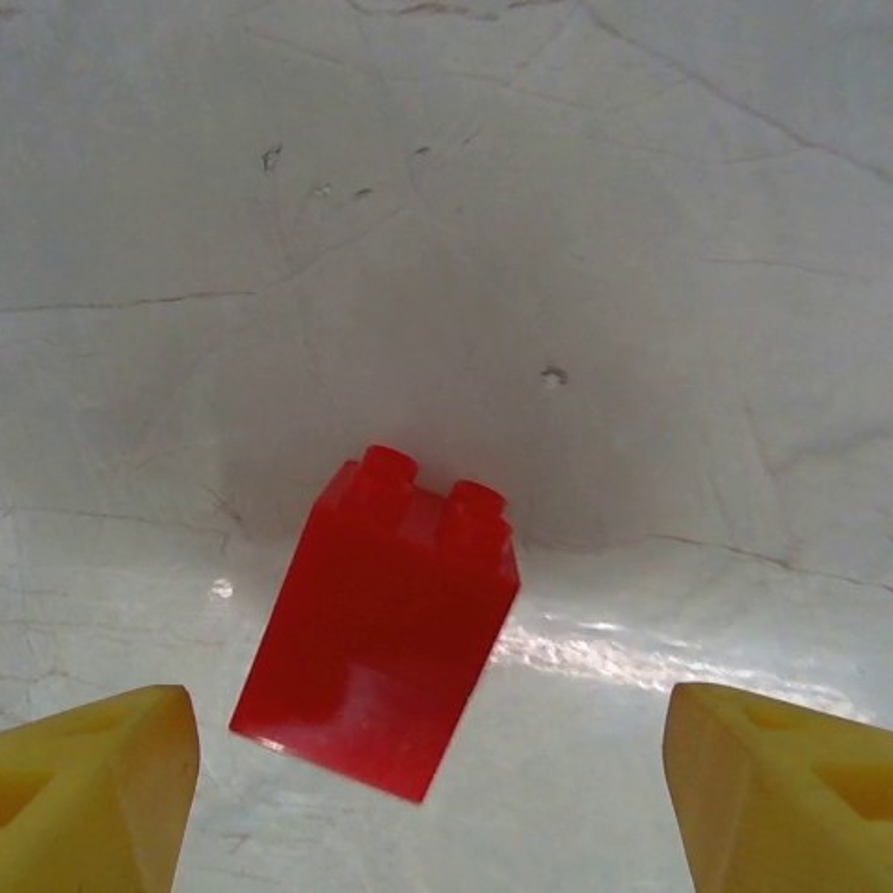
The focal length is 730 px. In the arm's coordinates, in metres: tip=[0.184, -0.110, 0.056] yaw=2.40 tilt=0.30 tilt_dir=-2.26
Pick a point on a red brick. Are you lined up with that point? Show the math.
Red brick: at (378, 624)
Where the gripper would land: (429, 681)
Gap right in the image ≈ -0.007 m
Gap up in the image ≈ 0.009 m
Image right, in the arm's axes = (cos(yaw), sin(yaw)) = (cos(2.40), sin(2.40)) = (-0.737, 0.675)
Image up, in the arm's axes = (-sin(yaw), cos(yaw)) = (-0.675, -0.737)
Move = gap right × image right + gap up × image up = -0.007 × (-0.737, 0.675) + 0.009 × (-0.675, -0.737) = (-0.001, -0.011) m
Target = tip + move = (0.184, -0.110) + (-0.001, -0.011) = (0.183, -0.121) m
Distance to move = √((-0.001)² + (-0.011)²) = 0.011 m
Lined up (within 0.02 m)? 0.011 < 0.02, so yes
